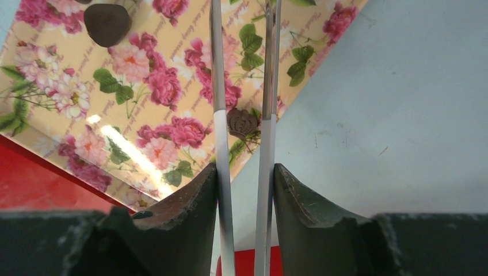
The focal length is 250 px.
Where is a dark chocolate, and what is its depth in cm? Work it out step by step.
Pixel: (107, 17)
Edges: (86, 25), (130, 25)
Span in the image = 130 - 86 = 44 px
True span ≈ 3.4 cm
Depth = focal length · true span / span in the image = 250 · 3.4 / 44 = 19.3 cm
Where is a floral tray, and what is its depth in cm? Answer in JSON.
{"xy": [106, 108], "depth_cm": 22.1}
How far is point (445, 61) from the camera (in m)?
0.213
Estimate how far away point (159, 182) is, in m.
0.242
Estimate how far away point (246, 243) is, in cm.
26.4
